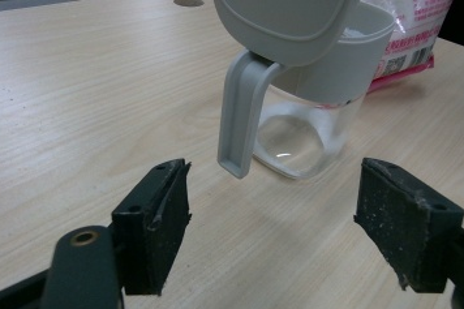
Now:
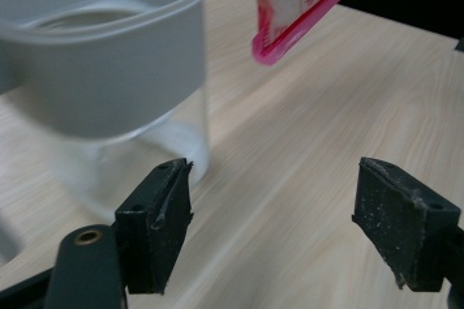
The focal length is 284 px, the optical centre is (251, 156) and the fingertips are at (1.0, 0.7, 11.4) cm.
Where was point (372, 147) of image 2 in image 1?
[459, 158]
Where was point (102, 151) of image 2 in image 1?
[268, 120]
